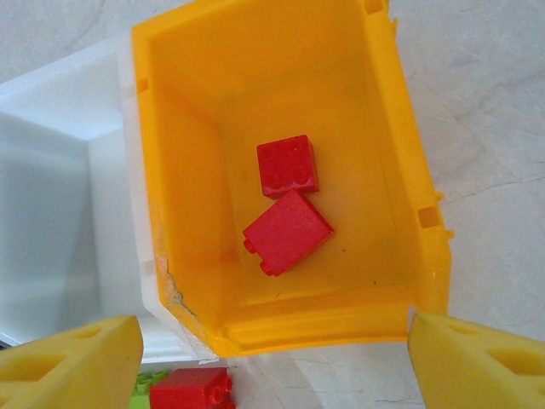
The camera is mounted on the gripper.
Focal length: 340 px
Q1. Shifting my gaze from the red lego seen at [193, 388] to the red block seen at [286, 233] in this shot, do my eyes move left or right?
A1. Right

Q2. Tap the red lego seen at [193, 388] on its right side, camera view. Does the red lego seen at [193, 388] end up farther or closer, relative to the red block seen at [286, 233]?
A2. Farther

